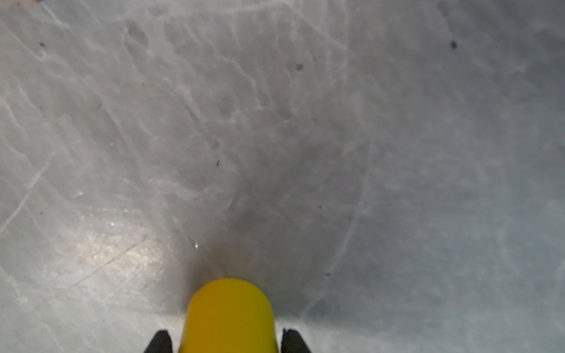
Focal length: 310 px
1. Which sits in front relative to the camera, the spot at pixel (105, 66) or the spot at pixel (556, 189)?
spot at pixel (105, 66)
2. Which of these is closer to the viewer: the spot at pixel (155, 135) or the spot at pixel (399, 336)?
spot at pixel (155, 135)
3. What distance is the spot at pixel (160, 221) from the camera at? Use centimetres. Just the number.
9.6
4. which is nearer, the spot at pixel (442, 276) or the spot at pixel (12, 220)
spot at pixel (12, 220)
